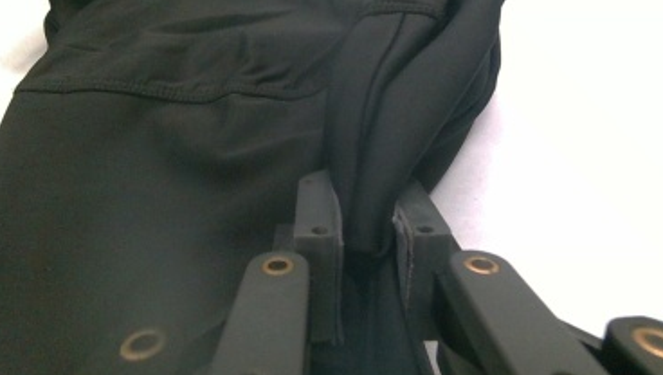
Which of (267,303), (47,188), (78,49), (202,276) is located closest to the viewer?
(267,303)

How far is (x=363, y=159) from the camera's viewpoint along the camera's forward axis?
0.103 meters

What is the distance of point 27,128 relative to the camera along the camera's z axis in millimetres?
175

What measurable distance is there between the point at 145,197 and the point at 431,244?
11.8cm

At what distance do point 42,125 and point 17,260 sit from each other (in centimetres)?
6.5

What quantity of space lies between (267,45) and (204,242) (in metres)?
0.096

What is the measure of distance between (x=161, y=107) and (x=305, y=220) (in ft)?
0.395

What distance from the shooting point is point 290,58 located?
0.572ft

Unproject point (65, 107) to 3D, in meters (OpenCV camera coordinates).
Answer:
(-0.124, -0.037, 0.177)

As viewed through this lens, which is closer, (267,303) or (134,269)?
(267,303)

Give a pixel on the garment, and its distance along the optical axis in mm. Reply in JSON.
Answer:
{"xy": [163, 145], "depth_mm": 161}

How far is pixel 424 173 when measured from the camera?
0.137 m

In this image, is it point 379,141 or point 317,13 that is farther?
point 317,13

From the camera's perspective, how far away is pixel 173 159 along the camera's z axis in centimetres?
15.7

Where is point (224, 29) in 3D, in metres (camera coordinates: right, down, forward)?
(-0.053, -0.078, 0.191)

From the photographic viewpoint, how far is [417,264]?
7.7cm

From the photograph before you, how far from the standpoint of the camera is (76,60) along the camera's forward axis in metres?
0.199

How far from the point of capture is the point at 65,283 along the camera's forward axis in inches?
5.43
